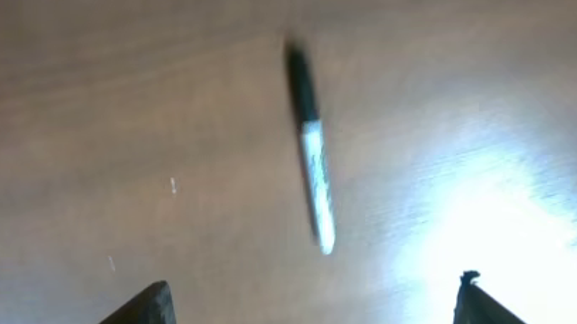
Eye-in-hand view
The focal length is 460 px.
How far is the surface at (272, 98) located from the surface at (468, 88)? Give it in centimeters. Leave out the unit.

13.0

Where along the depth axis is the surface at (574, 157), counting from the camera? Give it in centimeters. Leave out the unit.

31.5

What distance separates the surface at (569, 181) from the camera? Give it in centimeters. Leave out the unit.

31.9

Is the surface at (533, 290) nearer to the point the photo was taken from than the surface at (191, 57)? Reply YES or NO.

NO.

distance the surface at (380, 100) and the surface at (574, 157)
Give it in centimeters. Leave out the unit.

15.0

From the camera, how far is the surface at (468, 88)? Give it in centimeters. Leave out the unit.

29.8

